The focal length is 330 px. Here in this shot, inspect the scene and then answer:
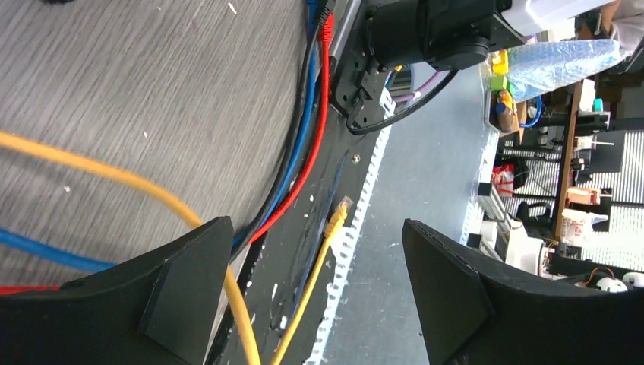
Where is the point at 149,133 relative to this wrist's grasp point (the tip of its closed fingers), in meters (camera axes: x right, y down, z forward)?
(-0.102, -0.049, 0.050)

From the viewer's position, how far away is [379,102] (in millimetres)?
373

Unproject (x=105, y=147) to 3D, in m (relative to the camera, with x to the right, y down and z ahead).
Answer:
(-0.121, -0.020, 0.182)

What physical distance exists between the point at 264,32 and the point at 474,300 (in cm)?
24.6

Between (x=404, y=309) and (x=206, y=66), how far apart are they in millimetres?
423

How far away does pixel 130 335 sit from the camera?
0.07 metres

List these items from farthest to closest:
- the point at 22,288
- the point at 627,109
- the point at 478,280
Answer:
the point at 627,109 → the point at 22,288 → the point at 478,280

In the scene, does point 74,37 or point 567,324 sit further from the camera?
point 74,37

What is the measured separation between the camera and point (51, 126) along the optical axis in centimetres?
16.3

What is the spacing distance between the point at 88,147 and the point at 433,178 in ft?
1.54

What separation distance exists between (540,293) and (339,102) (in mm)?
276

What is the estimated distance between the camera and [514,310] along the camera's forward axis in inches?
2.49

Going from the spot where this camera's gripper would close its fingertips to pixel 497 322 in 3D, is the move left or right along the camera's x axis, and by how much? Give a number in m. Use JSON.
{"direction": "right", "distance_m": 0.041}

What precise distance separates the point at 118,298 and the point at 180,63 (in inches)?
7.19

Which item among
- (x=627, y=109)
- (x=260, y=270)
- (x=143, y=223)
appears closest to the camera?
(x=143, y=223)

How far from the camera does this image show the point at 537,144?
3.06 meters

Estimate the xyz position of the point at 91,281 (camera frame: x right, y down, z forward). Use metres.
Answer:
(-0.053, 0.023, 0.075)

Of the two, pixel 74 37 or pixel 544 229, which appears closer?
pixel 74 37

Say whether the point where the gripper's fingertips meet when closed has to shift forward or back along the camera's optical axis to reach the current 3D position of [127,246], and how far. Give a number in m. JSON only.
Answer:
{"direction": "forward", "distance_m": 0.045}

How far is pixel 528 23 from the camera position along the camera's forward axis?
0.792 feet

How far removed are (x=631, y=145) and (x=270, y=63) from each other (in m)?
3.62

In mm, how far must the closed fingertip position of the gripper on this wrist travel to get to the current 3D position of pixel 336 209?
192

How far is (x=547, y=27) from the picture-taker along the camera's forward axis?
0.802 ft

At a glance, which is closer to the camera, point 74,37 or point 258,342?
point 74,37

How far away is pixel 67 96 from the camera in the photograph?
16.7 centimetres

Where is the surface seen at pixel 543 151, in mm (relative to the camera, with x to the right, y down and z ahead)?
(2063, -292, 3028)

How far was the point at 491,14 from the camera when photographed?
244 mm
